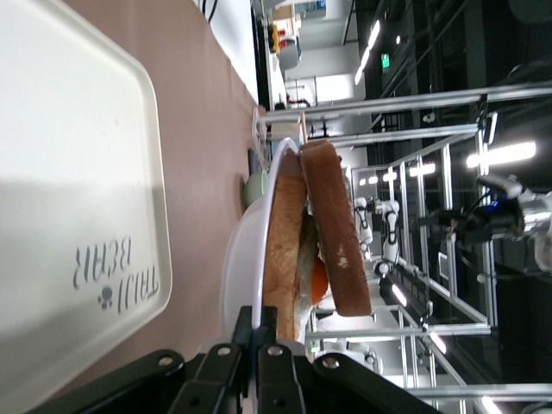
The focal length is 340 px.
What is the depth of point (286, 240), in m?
0.172
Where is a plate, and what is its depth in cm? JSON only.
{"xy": [84, 256], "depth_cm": 26.0}
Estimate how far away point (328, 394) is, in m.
0.106
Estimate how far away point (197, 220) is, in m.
0.524
